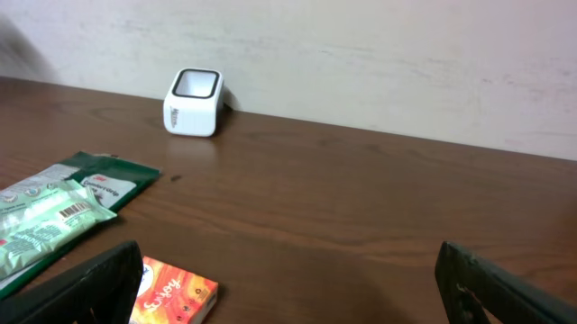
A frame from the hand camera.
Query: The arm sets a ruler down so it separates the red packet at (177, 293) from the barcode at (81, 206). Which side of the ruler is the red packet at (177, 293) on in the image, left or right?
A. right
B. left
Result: A
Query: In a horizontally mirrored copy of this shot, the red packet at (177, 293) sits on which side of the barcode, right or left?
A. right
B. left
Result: B
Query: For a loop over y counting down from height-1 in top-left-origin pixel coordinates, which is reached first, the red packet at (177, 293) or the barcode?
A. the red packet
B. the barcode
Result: A
